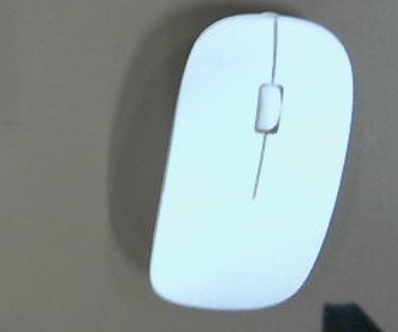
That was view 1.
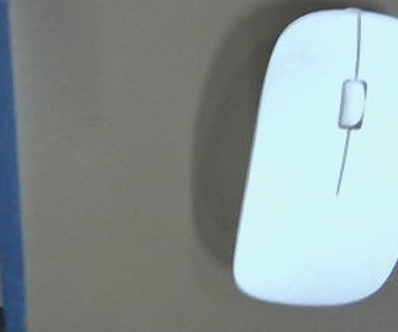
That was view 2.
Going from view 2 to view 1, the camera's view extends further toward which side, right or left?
right
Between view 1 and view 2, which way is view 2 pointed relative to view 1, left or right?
left
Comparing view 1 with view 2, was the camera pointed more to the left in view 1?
no
